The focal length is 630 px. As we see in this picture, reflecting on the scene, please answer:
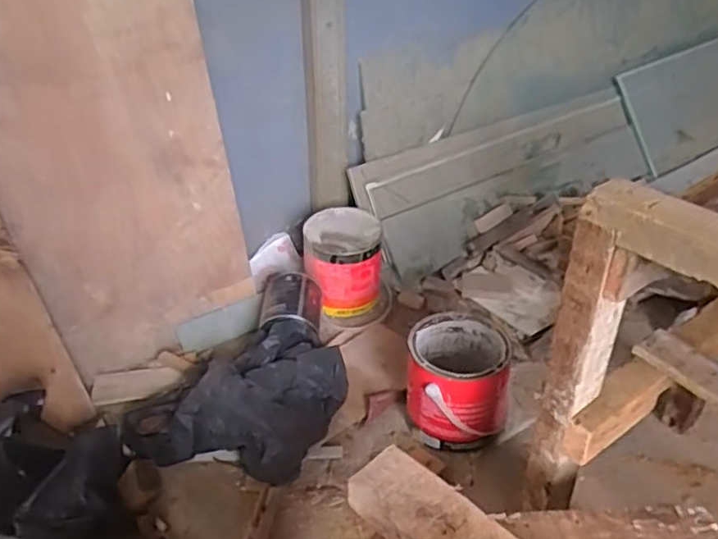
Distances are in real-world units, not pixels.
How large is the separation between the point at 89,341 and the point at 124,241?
0.197 metres

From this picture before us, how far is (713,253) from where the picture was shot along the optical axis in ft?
1.588

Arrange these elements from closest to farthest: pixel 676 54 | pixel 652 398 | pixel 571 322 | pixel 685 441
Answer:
pixel 571 322 → pixel 652 398 → pixel 685 441 → pixel 676 54

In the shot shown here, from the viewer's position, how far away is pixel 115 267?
1.027m

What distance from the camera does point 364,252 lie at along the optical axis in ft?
3.779

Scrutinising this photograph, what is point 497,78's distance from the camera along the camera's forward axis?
1.453 metres

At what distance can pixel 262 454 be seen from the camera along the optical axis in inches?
34.22

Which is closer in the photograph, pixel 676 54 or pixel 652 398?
pixel 652 398

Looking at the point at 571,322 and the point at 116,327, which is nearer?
the point at 571,322

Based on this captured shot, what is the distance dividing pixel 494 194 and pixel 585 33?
52.2 cm

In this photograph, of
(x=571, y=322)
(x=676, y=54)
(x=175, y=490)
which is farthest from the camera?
(x=676, y=54)

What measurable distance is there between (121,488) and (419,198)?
80.4 cm

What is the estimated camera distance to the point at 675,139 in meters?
1.747

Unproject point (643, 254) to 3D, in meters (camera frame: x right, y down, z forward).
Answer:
(0.236, -0.012, 0.524)

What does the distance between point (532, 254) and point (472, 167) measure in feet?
0.774

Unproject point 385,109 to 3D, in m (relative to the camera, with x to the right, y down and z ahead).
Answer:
(0.056, -0.336, 1.320)

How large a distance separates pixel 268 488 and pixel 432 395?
26.6 centimetres

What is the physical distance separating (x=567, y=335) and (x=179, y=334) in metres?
0.741

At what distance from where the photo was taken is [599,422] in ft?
2.188

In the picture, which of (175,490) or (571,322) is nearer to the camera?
(571,322)

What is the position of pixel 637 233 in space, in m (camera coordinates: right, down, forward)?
(0.230, -0.030, 0.523)

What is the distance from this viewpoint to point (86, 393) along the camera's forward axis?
1018mm

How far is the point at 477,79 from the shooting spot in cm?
142.2
